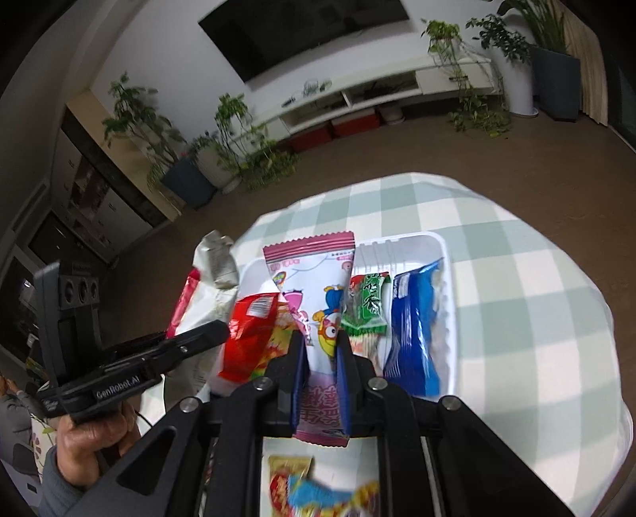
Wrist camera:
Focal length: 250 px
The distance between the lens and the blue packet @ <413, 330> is 17.5 cm.
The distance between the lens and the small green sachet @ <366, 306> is 22.5 cm.
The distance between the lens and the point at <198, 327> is 14.9 cm.
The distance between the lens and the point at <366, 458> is 15.6 cm.
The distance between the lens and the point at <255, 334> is 24.9 cm.
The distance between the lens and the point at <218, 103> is 151.9 cm.
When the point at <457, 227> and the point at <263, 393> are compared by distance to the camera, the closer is the point at <263, 393>.
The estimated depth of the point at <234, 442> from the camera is 5.0 cm.
